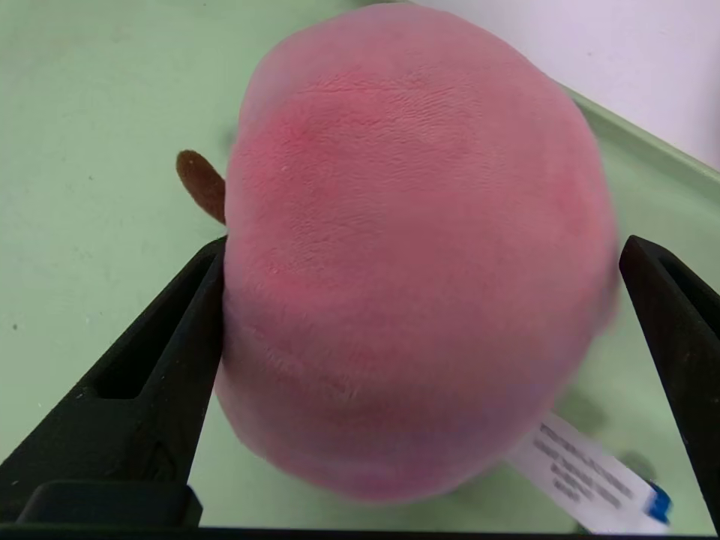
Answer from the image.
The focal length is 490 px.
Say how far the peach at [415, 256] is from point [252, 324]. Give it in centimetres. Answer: 3.4cm.
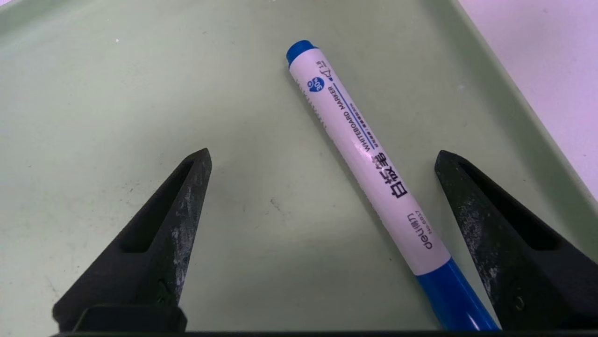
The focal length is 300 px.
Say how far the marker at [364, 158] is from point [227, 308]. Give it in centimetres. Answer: 8.6cm.
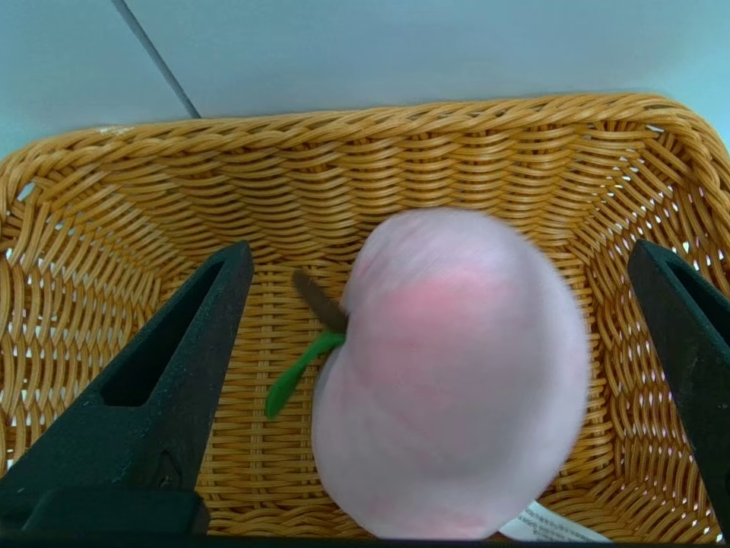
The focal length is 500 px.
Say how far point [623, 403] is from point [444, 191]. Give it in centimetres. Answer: 12.9cm.
